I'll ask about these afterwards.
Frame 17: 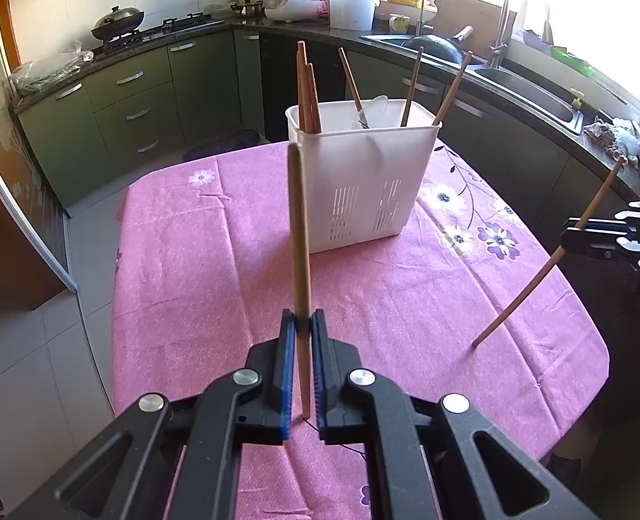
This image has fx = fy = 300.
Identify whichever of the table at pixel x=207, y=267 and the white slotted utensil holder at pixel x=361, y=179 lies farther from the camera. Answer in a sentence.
The table is farther.
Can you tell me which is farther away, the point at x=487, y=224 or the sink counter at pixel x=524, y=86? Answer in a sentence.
The sink counter at pixel x=524, y=86 is farther.
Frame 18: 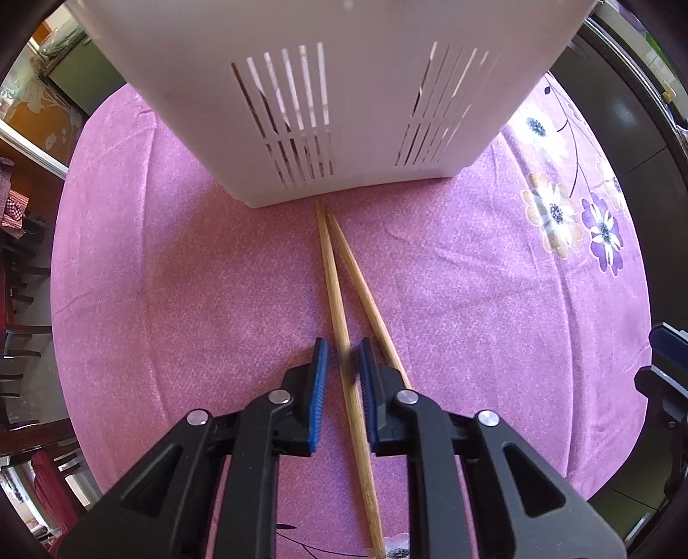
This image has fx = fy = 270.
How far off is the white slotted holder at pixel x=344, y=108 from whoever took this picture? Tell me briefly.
7.3 centimetres or so.
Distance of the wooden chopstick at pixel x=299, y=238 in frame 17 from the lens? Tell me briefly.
12.8 centimetres from the camera.
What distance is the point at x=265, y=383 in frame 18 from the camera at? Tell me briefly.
About 12.9 centimetres.
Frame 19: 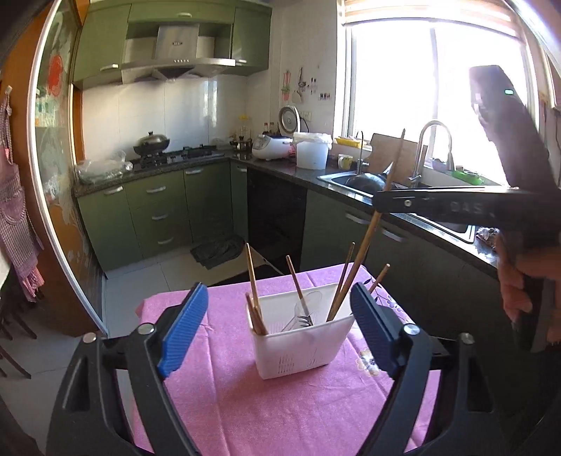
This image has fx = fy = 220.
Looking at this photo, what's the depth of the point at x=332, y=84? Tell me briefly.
131.8 centimetres, roughly.
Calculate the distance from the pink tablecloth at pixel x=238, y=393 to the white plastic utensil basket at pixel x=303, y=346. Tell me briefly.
About 15.2 centimetres, straight-line.
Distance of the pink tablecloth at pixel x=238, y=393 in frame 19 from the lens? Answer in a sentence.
It's roughly 27.6 centimetres from the lens.
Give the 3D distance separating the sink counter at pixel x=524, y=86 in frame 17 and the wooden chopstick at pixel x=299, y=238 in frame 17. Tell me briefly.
Somewhere around 121.5 centimetres.
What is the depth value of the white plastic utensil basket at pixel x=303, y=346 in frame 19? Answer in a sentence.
The depth is 25.8 centimetres.
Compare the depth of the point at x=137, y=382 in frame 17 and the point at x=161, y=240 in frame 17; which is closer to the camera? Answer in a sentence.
That would be the point at x=137, y=382 in frame 17.
